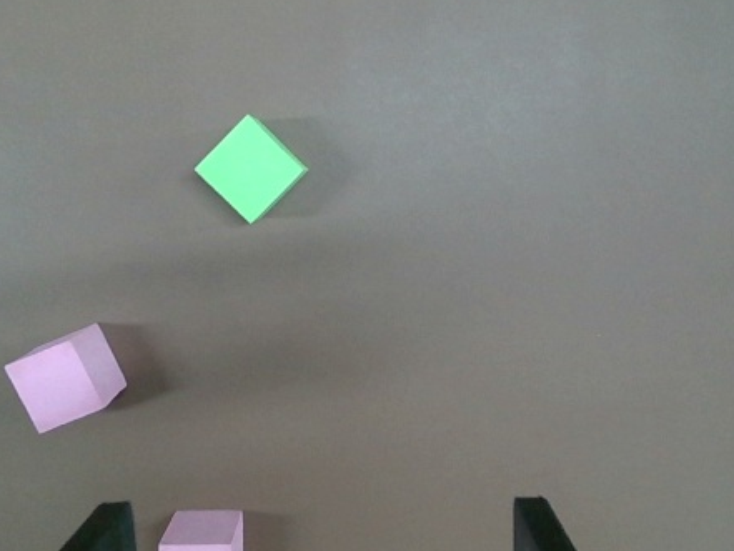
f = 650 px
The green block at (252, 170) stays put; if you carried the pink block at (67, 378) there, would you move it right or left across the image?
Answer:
right
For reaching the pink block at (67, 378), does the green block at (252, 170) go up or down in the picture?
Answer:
down
